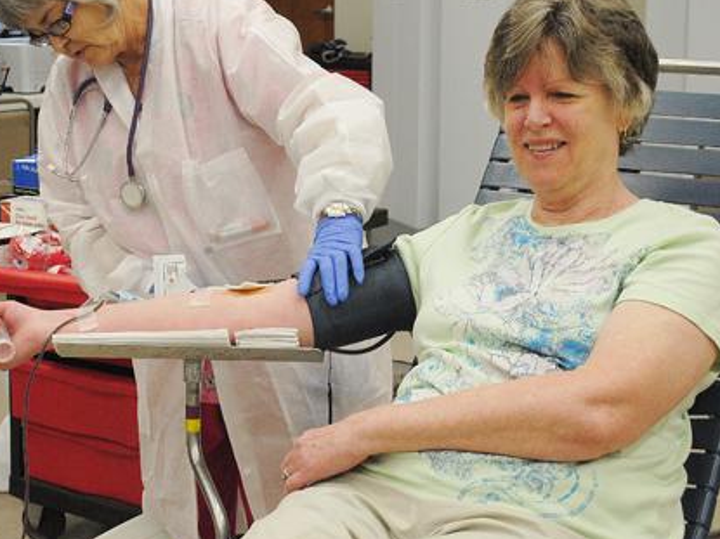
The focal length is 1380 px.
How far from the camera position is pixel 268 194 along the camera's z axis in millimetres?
2152

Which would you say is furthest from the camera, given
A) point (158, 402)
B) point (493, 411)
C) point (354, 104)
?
point (158, 402)

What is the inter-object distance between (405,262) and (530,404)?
0.35 m

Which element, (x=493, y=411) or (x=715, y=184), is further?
(x=715, y=184)

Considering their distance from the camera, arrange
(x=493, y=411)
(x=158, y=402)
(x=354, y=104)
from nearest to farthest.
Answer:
(x=493, y=411) → (x=354, y=104) → (x=158, y=402)

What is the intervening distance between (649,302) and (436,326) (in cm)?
28

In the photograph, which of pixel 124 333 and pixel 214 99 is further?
pixel 214 99

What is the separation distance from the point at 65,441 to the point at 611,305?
1461mm

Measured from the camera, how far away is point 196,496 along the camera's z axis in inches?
95.1

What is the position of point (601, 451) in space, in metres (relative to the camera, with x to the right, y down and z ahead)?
(0.26, 0.20, 1.50)

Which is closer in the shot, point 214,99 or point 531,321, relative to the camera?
point 531,321

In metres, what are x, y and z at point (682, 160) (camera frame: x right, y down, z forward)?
(0.49, -0.17, 2.12)

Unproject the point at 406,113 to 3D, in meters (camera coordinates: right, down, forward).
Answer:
(0.20, -0.66, 5.77)

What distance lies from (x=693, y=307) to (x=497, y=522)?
1.06 feet

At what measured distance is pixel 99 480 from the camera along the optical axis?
8.85 ft

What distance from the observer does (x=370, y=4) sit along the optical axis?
6338mm

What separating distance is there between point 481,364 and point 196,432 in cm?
39

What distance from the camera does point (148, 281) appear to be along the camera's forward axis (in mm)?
2142

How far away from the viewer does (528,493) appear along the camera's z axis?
1519 mm

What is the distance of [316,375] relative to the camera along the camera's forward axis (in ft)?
7.36

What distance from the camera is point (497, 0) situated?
5.40 metres

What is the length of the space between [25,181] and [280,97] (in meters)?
1.26

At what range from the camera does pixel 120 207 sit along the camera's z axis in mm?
2166
